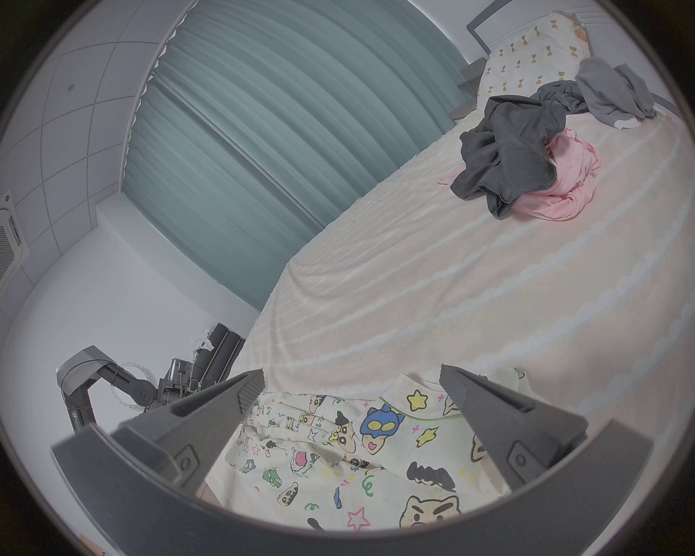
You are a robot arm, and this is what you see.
whats closer to the camera pixel (217, 288) or pixel (208, 192)
Answer in a sentence.

Of pixel (208, 192) and pixel (217, 288), the one nearer the lens is pixel (208, 192).

Range to pixel (342, 382)? Roughly is fine. Answer in a sentence.

Relative to the camera, pixel (342, 382) sits at a depth of 0.28 m.

Which is farther from the spot the photo was taken from, pixel (268, 130) or pixel (390, 279)? Answer in a sentence.

Between pixel (268, 130) and pixel (390, 279), the more distant from the lens is pixel (268, 130).

Estimate depth: pixel (250, 221). Roughly is fine. Answer in a sentence.

The picture puts pixel (250, 221) at a depth of 1.63 m.

Estimate depth: pixel (209, 145). Roughly is fine. Answer in a sentence.

Relative to the camera, pixel (209, 145) sits at a depth of 1.16 m.

Measure how far pixel (208, 192) and pixel (217, 288) are from each other. Roughly is fine. Answer in a sentence.

A string stretched from pixel (208, 192) to pixel (217, 288) would measure 1.25 m.

How far is it from pixel (250, 221) over to pixel (268, 130)? Roughly is fine. Answer in a sentence.

The direct distance between pixel (250, 221) and pixel (268, 130) works out to 0.83 m.

How far from pixel (209, 145) is pixel (342, 382)? Roughly is fine. Answer in a sentence.

The actual distance between pixel (342, 382) and pixel (209, 145) is close to 1.96 m.

